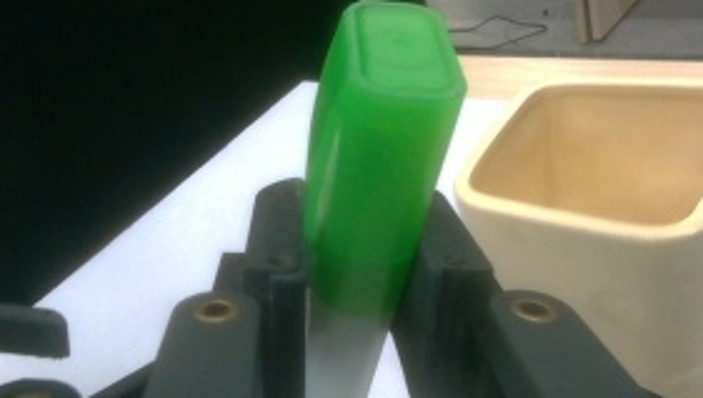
The z-distance from the camera to point (496, 374) is 0.073 m.
The marker at pixel (381, 158) sits 0.075 m from the camera.
The range from the camera to point (173, 211) is 0.484 m.
Comparing point (379, 306) and point (286, 148), the more distant object is point (286, 148).
Point (581, 289) lies at roughly 0.190 m from the camera.
Of point (564, 226) and point (656, 43), the shallower in depth is point (564, 226).
